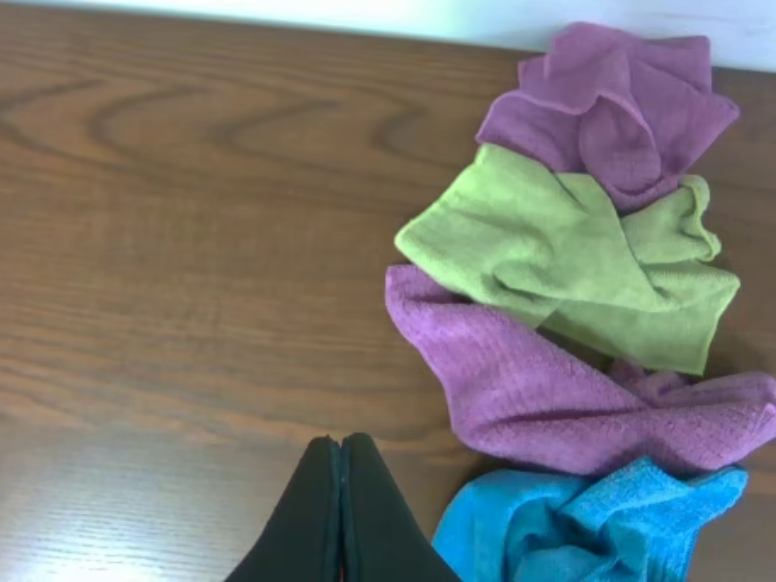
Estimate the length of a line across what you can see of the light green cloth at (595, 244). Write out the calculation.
Physical span: about 23.4 cm
Opposite edges: (448, 191), (733, 294)
Span in the image = sqrt((733 - 448)^2 + (294 - 191)^2) = 303 px
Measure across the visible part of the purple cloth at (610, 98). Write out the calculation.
Physical span: about 15.3 cm
Opposite edges: (531, 59), (706, 146)
Span in the image = sqrt((706 - 531)^2 + (146 - 59)^2) = 195 px
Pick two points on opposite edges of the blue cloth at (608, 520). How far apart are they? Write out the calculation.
Physical span: about 18.4 cm
Opposite edges: (442, 520), (710, 520)
Span in the image = 710 - 442 = 268 px
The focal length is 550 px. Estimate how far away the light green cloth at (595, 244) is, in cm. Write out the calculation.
Depth = focal length * physical span / span in the image = 550 * 23.4 / 303 = 42.5 cm
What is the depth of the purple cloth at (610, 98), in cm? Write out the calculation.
Depth = focal length * physical span / span in the image = 550 * 15.3 / 195 = 43.2 cm
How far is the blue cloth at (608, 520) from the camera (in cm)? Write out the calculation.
Depth = focal length * physical span / span in the image = 550 * 18.4 / 268 = 37.8 cm
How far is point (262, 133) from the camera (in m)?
0.464
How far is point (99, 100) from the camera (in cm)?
46.8
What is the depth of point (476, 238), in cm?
42.1
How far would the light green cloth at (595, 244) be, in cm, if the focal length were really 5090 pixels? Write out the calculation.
Depth = focal length * physical span / span in the image = 5090 * 23.4 / 303 = 393.1 cm
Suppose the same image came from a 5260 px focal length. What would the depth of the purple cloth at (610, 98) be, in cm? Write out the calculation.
Depth = focal length * physical span / span in the image = 5260 * 15.3 / 195 = 412.7 cm
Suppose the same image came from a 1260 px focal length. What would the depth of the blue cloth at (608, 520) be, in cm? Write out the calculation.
Depth = focal length * physical span / span in the image = 1260 * 18.4 / 268 = 86.5 cm
